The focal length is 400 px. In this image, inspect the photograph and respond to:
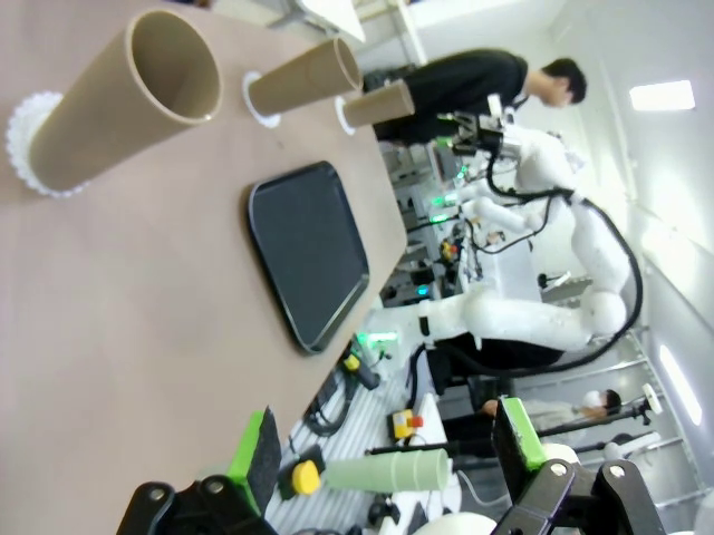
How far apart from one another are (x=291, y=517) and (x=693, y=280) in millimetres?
3554

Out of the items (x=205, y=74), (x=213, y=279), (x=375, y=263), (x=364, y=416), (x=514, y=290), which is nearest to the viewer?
(x=205, y=74)

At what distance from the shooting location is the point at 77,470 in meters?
0.23

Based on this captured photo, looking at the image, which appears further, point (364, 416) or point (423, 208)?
point (423, 208)

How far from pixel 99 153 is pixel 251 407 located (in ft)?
1.08

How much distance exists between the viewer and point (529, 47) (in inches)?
163.01

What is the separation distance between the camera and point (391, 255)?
1039 millimetres

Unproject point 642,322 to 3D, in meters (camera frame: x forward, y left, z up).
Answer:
(3.679, -3.137, -0.536)

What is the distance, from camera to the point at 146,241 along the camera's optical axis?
1.175 feet

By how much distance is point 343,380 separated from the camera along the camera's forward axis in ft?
3.22

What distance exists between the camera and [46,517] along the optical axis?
7.60 inches

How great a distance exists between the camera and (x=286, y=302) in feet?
1.77

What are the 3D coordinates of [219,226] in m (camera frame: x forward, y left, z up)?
(0.465, 0.164, 0.056)

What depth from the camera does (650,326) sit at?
3.49 m

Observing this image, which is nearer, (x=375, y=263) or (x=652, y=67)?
(x=375, y=263)

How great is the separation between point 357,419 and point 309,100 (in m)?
0.77

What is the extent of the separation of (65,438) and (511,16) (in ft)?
15.35

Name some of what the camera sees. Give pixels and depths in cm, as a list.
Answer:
- tray (307, 254): 64.5 cm
